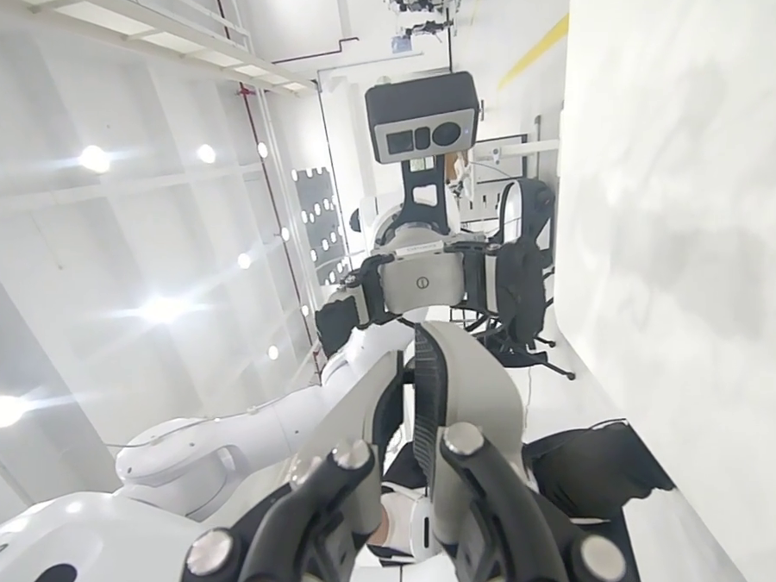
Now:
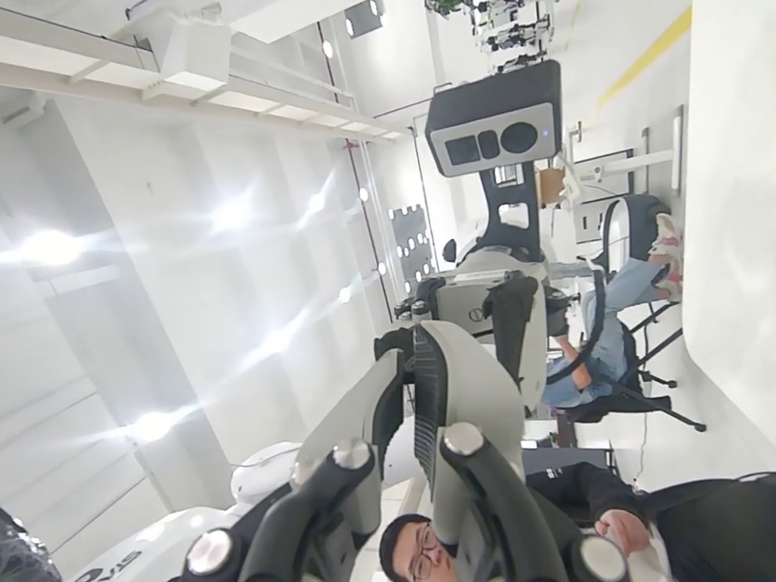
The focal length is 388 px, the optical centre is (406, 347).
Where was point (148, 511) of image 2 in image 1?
[2, 507]
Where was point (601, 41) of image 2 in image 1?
[502, 23]
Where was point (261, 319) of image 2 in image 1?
[143, 285]
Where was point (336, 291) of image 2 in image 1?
[234, 257]
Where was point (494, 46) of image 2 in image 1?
[402, 5]
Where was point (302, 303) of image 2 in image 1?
[193, 268]
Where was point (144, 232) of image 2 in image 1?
out of view
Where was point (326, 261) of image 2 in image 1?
[221, 223]
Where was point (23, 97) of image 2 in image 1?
out of view
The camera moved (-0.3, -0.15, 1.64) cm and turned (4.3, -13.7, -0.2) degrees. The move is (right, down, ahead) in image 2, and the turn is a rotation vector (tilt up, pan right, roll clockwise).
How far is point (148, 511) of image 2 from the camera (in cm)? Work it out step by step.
Match in image 1: (2, 507)
Lens distortion: small
Corrected for the turn = (2, 507) rotated by (-4.3, 13.7, 0.2) degrees = (150, 508)
Disparity in y = 508 − 511 = -3 px, too small to triangulate
Depth ≈ 335.7 cm
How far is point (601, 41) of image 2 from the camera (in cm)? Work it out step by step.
Match in image 1: (502, 23)
Lens distortion: small
Corrected for the turn = (502, 23) rotated by (-4.3, 13.7, 0.2) degrees = (601, 44)
Disparity in y = 44 − 41 = 3 px, too small to triangulate
Depth ≈ 363.9 cm
